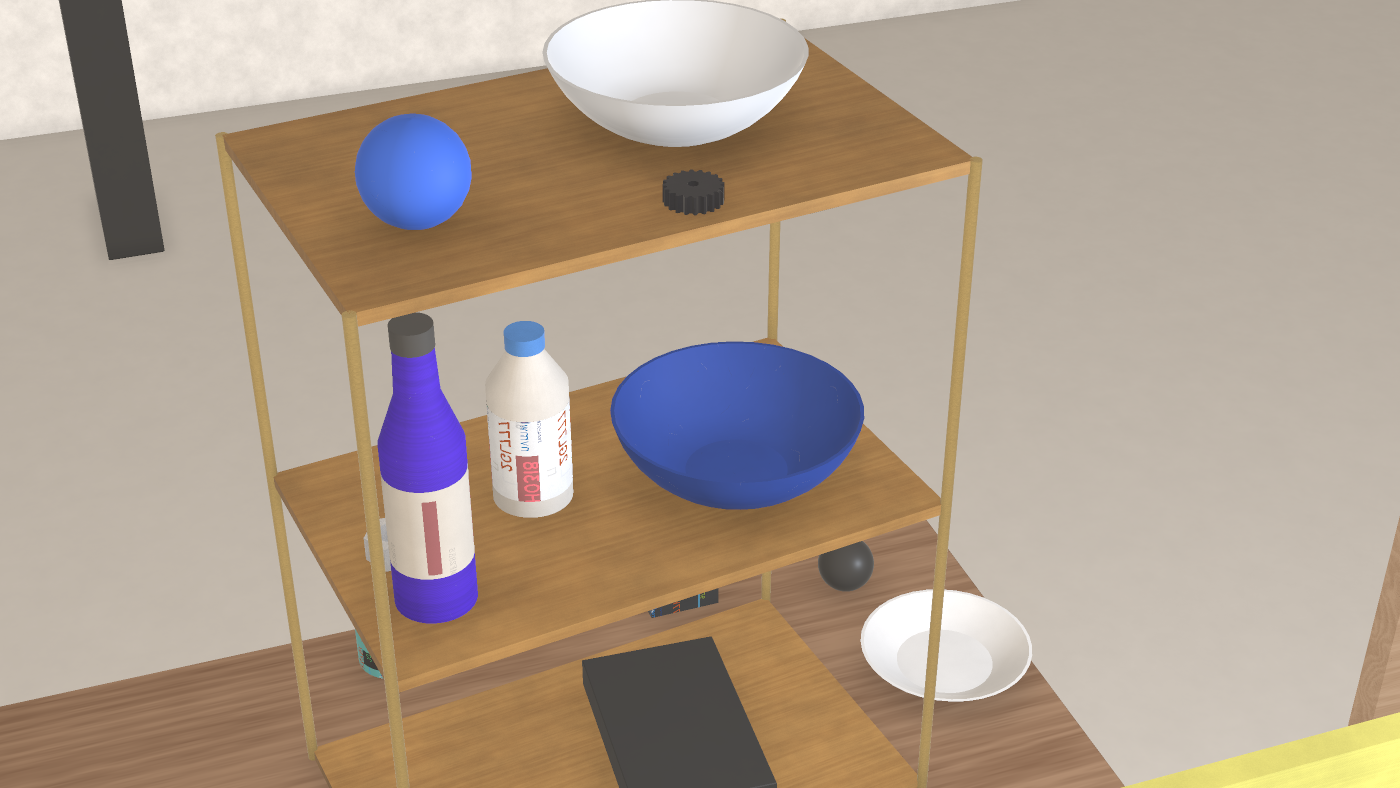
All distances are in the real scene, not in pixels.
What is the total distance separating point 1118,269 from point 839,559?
2529mm

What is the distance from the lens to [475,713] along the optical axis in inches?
68.43

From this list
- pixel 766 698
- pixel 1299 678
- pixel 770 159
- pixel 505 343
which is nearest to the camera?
pixel 770 159

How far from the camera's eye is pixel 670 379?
157.6 cm

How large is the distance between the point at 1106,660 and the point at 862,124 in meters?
1.959

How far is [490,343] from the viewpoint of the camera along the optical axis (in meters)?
3.978

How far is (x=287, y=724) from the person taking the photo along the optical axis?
174.1 centimetres

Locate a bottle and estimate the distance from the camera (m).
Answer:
(529, 426), 1.445 m

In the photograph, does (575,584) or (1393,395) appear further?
(1393,395)

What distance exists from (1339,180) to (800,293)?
1393mm

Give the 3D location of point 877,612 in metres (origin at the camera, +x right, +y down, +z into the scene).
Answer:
(0.167, 0.205, 1.833)

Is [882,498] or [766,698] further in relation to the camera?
[766,698]

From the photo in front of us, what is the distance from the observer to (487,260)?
1227 millimetres

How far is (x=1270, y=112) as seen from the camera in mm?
4897

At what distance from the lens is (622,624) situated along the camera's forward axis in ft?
6.088

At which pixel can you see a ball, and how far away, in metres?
[847,567], 1.863 metres

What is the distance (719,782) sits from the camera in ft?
5.331

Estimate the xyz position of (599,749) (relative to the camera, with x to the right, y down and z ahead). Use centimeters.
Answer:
(-8.8, 31.0, 170.0)

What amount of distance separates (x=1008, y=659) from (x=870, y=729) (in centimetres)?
16.2
